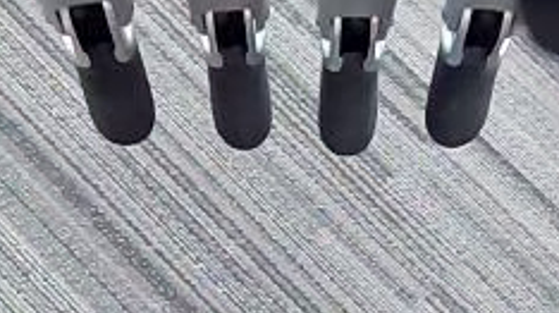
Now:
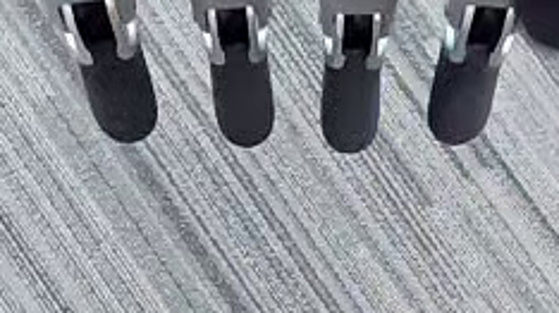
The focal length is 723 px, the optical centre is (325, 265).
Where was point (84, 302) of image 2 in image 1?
out of view
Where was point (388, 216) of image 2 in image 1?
[347, 195]
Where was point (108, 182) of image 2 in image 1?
[29, 206]
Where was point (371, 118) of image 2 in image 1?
on the gripper
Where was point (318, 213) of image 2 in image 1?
[270, 204]
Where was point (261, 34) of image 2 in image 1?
on the gripper
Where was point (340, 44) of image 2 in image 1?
on the gripper
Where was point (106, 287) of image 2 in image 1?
out of view
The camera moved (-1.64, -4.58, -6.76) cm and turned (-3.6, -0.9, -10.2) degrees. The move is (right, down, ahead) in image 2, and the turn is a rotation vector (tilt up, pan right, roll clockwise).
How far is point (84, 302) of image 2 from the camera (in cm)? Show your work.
In image 1: out of view, so can't triangulate
Estimated depth: about 58.5 cm
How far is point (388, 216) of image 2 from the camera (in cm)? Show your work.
In image 1: (347, 195)
Lens distortion: small
With the camera's turn undone = (347, 195) rotated by (3.6, 0.9, 10.2) degrees = (375, 155)
Parallax in y = 155 - 216 = -61 px
Pixels from centre = 155 - 265 = -110 px
Depth = (focal length * move down - pixels from centre * move ahead) / parallax = (723 * (-4.58) - (-110) * (-6.76)) / (-61) = (-3311.34 - 743.6) / (-61) = -4054.94 / (-61) = 66.5 cm
